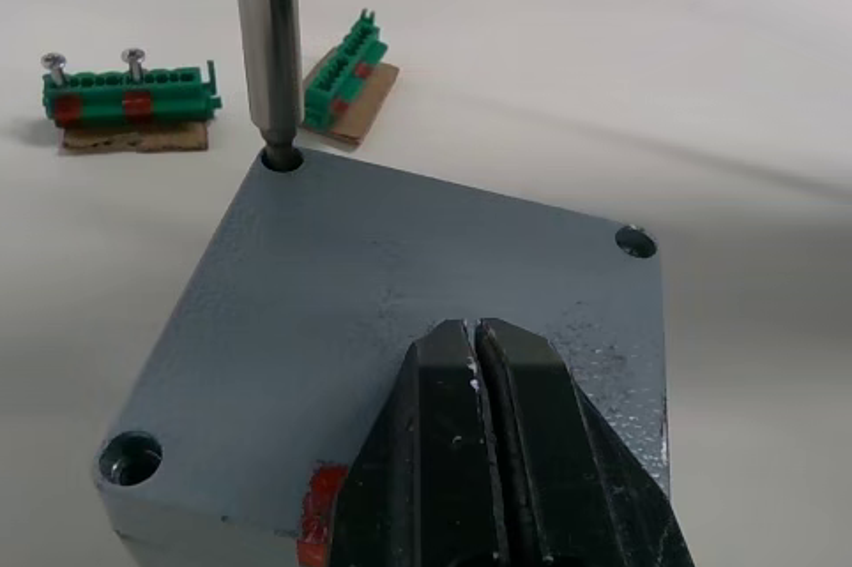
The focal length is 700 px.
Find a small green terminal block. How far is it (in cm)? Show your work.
Location: (340, 82)
Edges: (328, 60), (363, 85)
Size in pixels = √((363 − 328)² + (85 − 60)²) = 43 px
Physical size ≈ 1.2 cm
Distance = focal length × physical size / size in pixels = 700 × 1.2 / 43 = 19.5 cm
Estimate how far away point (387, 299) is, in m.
0.108
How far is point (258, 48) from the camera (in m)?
0.107
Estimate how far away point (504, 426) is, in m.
0.075
